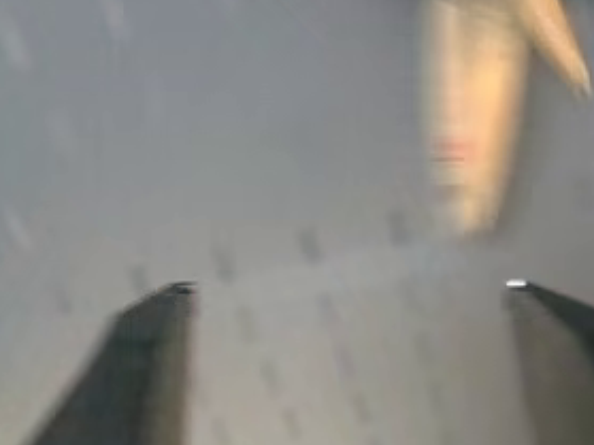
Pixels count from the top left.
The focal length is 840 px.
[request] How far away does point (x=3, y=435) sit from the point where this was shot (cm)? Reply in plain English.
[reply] Point (x=3, y=435) lies at roughly 25.7 centimeters from the camera.
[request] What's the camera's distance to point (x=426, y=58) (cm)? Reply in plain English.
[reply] Point (x=426, y=58) has a depth from the camera of 18.4 centimeters.
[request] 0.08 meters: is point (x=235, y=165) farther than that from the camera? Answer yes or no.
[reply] Yes.
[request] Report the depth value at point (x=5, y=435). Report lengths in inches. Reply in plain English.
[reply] Point (x=5, y=435) appears at a camera distance of 10.1 inches.
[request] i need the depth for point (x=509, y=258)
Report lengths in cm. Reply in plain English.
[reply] From the viewpoint of this photo, point (x=509, y=258) is 21.9 centimeters away.
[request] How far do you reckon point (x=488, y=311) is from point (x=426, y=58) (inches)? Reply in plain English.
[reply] The vector from point (x=488, y=311) to point (x=426, y=58) has a length of 3.2 inches.
